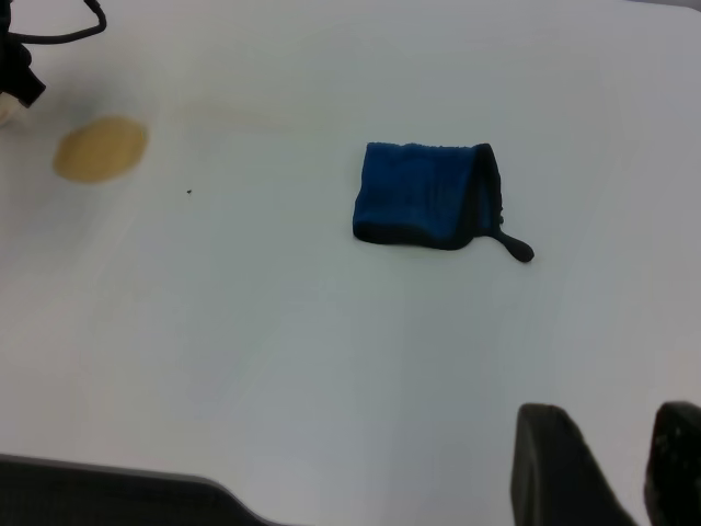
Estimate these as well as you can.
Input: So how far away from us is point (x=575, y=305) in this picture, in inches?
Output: ~20.7 inches
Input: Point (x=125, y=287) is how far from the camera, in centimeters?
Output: ~53.6 centimeters
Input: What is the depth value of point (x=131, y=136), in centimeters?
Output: ~62.5 centimeters
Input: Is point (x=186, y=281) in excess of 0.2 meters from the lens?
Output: yes
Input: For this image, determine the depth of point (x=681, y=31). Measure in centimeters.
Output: ~71.8 centimeters
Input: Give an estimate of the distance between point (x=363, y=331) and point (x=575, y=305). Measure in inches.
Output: ~6.7 inches
